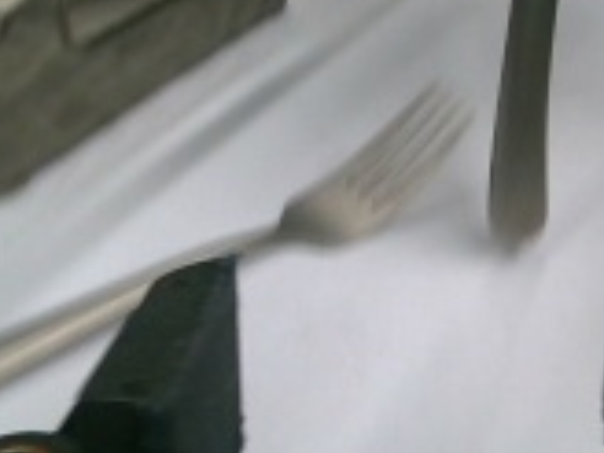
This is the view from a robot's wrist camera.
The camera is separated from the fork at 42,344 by 7 in.
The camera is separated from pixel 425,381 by 7 in.
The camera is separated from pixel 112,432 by 3 in.
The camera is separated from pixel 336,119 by 10 in.
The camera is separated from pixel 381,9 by 13 in.
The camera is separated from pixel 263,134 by 10 in.
